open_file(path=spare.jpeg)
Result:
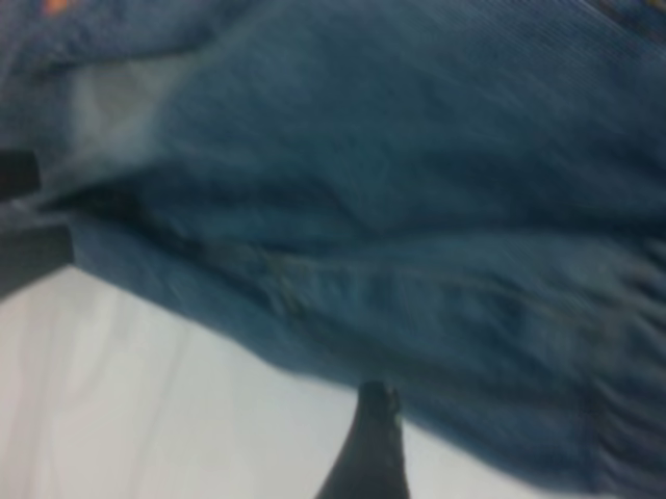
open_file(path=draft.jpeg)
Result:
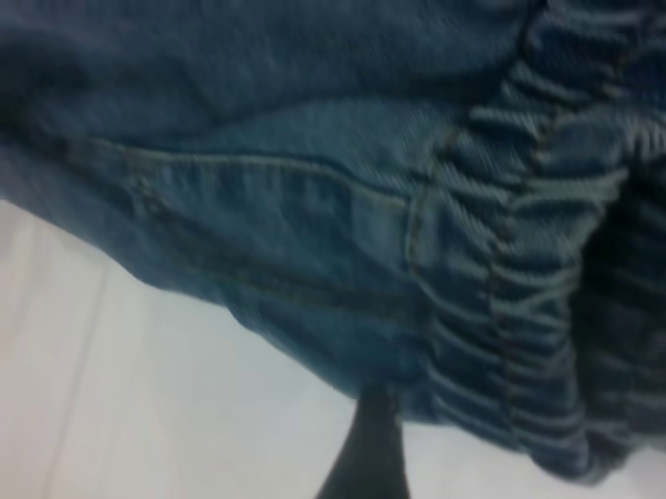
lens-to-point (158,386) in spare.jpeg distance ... 14.9 inches
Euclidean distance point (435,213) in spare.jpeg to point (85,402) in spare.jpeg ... 11.9 inches
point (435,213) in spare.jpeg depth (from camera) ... 9.4 inches
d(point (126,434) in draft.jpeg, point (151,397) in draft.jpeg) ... 1.4 inches
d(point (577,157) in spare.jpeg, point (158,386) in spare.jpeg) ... 10.8 inches
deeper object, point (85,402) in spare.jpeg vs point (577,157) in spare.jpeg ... point (85,402) in spare.jpeg
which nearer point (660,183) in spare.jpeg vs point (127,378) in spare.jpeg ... point (660,183) in spare.jpeg
